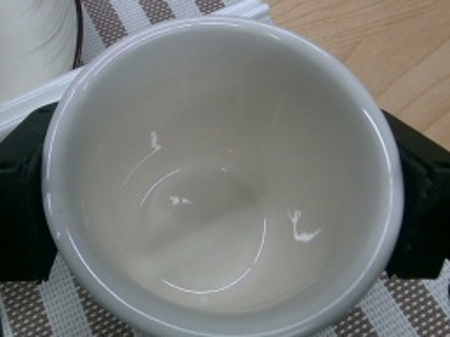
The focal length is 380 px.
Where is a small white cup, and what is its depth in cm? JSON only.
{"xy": [223, 172], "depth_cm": 11.9}
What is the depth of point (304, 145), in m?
0.097
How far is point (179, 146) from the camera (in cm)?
11.3
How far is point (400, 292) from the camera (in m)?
0.122
